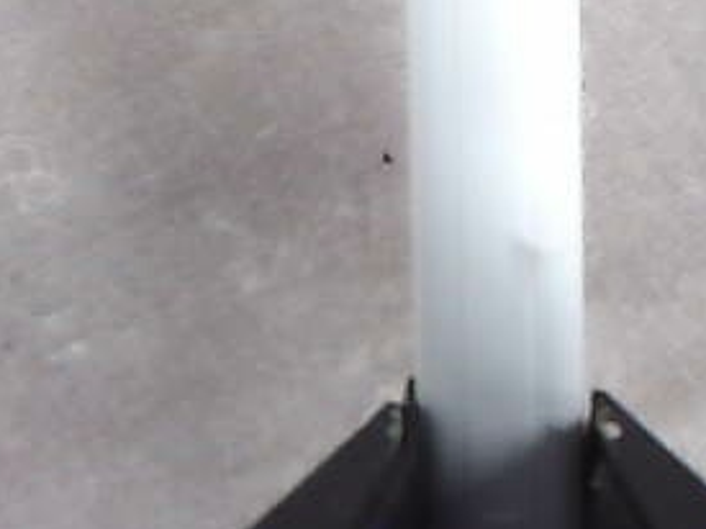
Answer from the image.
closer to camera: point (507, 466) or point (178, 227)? Point (507, 466).
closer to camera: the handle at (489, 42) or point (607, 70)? The handle at (489, 42).
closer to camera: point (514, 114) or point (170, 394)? Point (514, 114).
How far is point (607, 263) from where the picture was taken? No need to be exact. About 341 millimetres.
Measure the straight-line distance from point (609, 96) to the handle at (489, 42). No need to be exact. About 256 millimetres.
